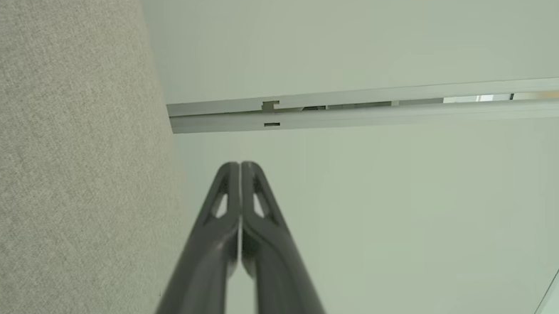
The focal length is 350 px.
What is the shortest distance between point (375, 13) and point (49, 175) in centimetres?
61.2

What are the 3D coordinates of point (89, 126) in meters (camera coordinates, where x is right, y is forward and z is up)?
(-0.141, 0.241, 0.023)

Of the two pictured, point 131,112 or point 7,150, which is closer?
point 7,150

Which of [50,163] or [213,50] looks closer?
[50,163]

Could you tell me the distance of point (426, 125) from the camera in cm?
76.5

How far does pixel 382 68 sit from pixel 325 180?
0.907 ft

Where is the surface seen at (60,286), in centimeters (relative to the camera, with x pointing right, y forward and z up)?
(-13.8, 20.1, -8.3)

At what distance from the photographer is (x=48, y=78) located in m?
0.197

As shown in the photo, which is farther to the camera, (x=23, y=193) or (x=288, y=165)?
(x=288, y=165)

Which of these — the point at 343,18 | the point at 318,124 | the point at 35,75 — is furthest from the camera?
the point at 318,124

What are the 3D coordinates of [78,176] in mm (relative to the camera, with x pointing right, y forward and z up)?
(-139, 224, -14)

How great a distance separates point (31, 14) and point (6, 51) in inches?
1.36

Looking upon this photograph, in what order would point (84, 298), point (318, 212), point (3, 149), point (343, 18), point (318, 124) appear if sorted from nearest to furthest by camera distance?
1. point (3, 149)
2. point (84, 298)
3. point (343, 18)
4. point (318, 124)
5. point (318, 212)

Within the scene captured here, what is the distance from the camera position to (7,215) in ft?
0.535

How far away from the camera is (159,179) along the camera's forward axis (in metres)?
0.375

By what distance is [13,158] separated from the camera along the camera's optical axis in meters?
0.168

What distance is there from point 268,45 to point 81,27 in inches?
17.98

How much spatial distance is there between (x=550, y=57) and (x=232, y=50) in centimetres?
60.4

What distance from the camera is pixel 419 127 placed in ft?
2.518

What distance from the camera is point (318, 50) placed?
0.671 meters

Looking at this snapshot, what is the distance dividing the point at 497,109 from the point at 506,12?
7.55 inches

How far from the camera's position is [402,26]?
66.3 cm

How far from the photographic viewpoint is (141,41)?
13.74 inches
